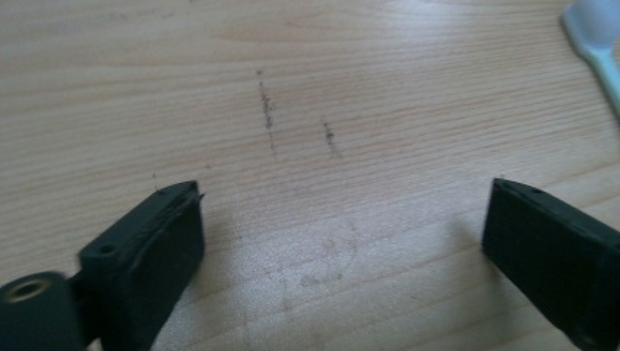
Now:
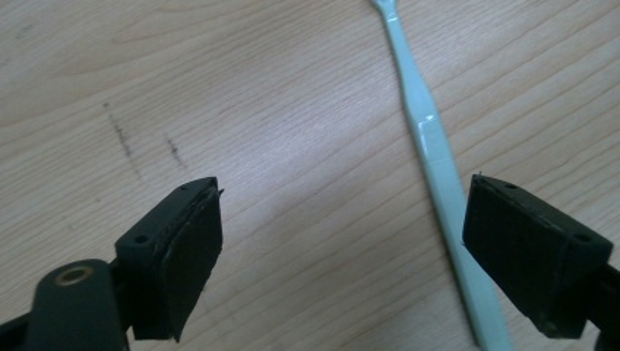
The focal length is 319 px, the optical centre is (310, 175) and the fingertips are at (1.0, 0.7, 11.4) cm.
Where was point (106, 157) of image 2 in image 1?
[239, 121]
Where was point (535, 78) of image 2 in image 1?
out of view
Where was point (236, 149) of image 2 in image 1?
[411, 153]
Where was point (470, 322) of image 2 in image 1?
out of view
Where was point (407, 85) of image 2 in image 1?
out of view
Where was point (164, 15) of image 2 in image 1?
[348, 16]
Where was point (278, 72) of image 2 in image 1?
[470, 89]
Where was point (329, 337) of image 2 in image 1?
out of view
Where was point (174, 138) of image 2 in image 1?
[332, 122]
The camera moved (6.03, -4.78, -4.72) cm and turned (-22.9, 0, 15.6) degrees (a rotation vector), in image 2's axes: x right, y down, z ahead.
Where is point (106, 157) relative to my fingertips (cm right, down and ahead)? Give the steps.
In image 1: (239, 121)
Lens distortion: small
Corrected for the turn = (239, 121) rotated by (22.9, 0, -15.6) degrees = (195, 0)
Shift in y = 0 − 157 = -157 px
Pixels from centre = 0 − 175 = -175 px
Depth = (focal length × move down − pixels from centre × move ahead) / shift = (319 × (-4.78) − (-175) × (-4.72)) / (-157) = (-1524.82 − 826) / (-157) = -2350.82 / (-157) = 15.0 cm
Right of the camera = (x − centre x) × depth / focal length = (106 − 310) × 15.0 / 319 = -9.6 cm
Down from the camera = (y − centre y) × depth / focal length = (157 − 175) × 15.0 / 319 = -0.8 cm
From the fingertips = (right, down, depth) − fingertips = (-9.6, -0.8, 15.0) − (1.0, 0.7, 11.4) = (-10.6, -1.5, 3.6) cm
Between the fingers? no
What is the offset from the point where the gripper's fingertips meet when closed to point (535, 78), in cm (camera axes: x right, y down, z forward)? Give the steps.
In image 1: out of view, so can't triangulate
Estimated depth ≈ 13.8 cm
Right of the camera ≈ 9.9 cm
Down from the camera ≈ -4.3 cm
From the fingertips = (right, down, depth) − fingertips = (9.9, -4.3, 13.8) − (1.0, 0.7, 11.4) = (8.9, -5.0, 2.4) cm
Between the fingers? no
